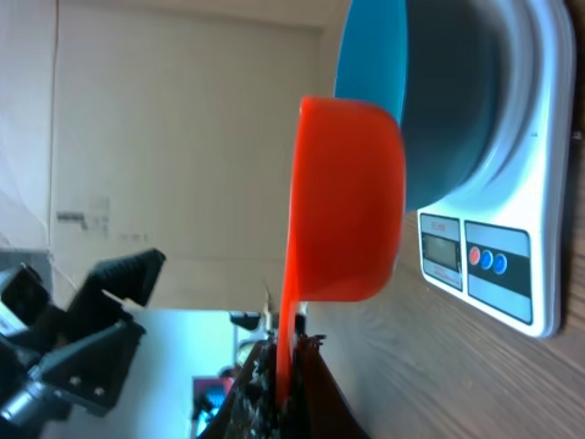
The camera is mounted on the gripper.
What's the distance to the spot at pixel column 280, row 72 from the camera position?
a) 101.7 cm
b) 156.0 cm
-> a
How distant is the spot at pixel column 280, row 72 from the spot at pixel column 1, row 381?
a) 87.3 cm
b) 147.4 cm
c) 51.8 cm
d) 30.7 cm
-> a
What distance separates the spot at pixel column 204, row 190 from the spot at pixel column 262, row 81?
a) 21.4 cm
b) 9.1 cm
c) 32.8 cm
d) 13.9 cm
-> c
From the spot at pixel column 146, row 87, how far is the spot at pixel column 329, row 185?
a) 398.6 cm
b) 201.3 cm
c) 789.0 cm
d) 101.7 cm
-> d
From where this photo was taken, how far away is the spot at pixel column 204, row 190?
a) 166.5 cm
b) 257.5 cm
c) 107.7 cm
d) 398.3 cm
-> c
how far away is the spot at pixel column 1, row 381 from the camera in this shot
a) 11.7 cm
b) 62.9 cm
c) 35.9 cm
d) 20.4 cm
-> c
